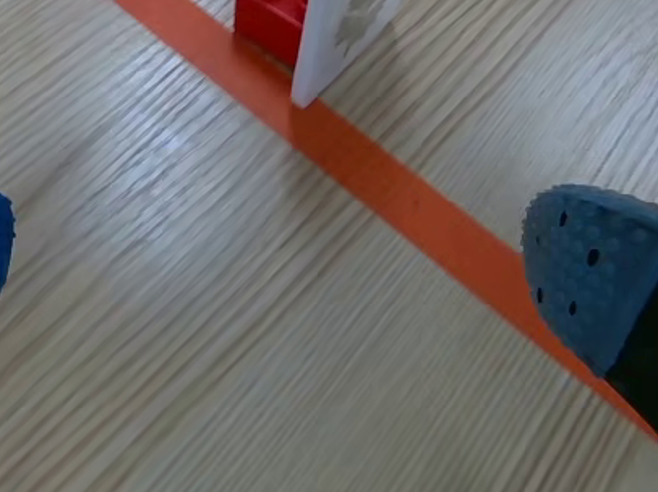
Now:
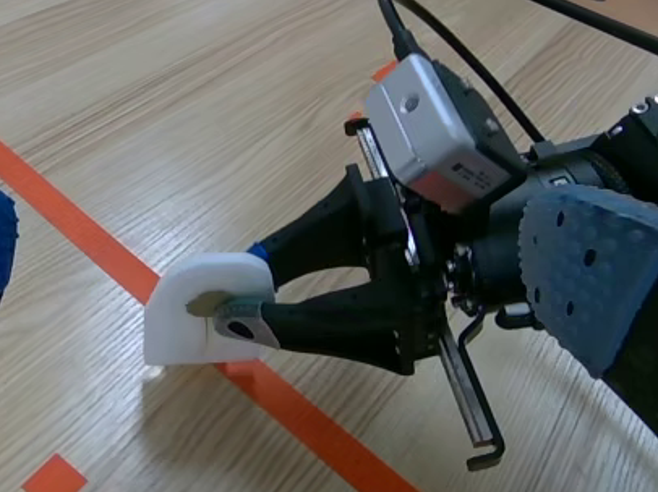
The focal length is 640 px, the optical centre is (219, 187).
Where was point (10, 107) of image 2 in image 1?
out of view
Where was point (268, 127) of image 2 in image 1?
out of view
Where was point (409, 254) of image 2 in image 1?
out of view
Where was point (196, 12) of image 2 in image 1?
out of view
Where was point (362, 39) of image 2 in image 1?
out of view
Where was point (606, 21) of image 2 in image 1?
out of view
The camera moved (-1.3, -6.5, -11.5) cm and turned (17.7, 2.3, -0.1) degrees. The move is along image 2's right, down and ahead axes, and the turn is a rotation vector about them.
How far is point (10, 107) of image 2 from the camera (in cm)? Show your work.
In image 1: out of view, so can't triangulate
Estimated depth ≈ 44.4 cm
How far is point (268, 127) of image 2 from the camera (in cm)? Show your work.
In image 1: out of view, so can't triangulate
Estimated depth ≈ 46.2 cm
